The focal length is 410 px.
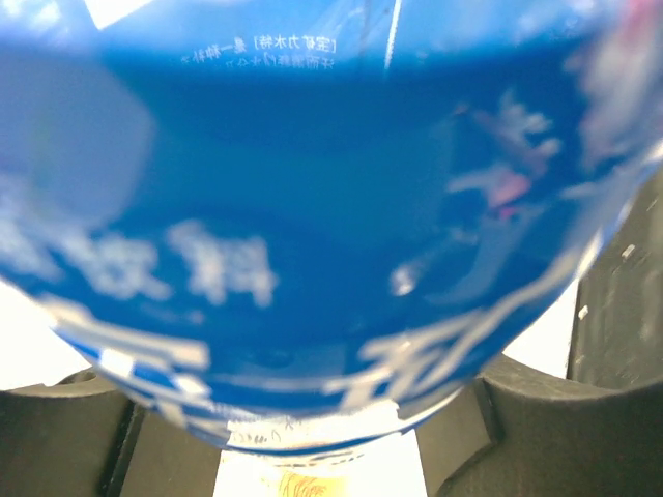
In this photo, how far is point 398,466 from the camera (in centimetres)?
19.6

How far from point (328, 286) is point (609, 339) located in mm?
256

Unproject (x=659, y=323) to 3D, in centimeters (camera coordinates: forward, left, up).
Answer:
(23.8, -19.9, -4.2)

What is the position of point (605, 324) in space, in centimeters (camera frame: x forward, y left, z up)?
(23.3, -16.4, -4.2)

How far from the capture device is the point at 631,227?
0.25m

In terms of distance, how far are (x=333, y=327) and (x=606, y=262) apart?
261 mm

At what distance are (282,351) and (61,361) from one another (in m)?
0.18

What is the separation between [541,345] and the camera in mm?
221

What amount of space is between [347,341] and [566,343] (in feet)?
0.75

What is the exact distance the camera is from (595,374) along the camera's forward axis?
226 mm

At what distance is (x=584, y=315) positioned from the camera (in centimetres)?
23.3

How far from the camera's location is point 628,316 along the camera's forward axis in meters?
0.24

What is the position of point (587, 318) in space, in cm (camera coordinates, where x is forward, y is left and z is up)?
(23.2, -15.3, -3.8)

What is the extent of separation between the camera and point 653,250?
0.25m

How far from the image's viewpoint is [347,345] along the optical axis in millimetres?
44

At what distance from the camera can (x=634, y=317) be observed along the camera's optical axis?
0.777ft
